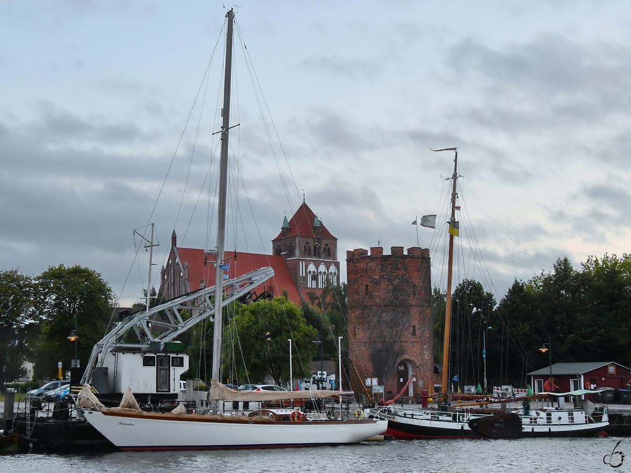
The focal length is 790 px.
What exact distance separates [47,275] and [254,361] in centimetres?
1981

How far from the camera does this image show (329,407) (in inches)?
1296

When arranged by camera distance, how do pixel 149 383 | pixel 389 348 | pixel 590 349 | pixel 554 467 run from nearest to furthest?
pixel 554 467 → pixel 149 383 → pixel 389 348 → pixel 590 349

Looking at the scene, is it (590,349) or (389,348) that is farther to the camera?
(590,349)

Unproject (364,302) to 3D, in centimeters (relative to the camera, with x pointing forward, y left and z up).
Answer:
(5253, -326, -441)

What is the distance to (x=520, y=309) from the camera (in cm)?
6141

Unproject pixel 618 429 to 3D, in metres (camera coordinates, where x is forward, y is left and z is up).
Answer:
(37.97, -14.52, -9.23)

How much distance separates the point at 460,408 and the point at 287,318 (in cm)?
1755

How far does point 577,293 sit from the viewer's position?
214 feet

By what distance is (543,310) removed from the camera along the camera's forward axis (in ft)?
205

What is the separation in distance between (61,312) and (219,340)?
3413cm

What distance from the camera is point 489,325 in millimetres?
61594

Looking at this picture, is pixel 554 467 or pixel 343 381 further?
pixel 343 381

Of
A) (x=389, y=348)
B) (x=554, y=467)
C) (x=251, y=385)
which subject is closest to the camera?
(x=554, y=467)

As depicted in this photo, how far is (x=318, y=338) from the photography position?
6181cm

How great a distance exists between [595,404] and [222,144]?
1041 inches

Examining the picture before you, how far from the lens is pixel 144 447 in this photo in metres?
26.8

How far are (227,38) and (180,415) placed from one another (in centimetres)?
1503

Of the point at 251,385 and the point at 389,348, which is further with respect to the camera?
the point at 389,348

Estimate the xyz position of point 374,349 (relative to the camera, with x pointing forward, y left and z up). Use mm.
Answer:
(51438, -3838, -7353)

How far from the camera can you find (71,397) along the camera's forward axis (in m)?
28.2

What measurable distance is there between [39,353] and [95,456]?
118 ft

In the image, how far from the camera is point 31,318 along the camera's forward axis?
2295 inches
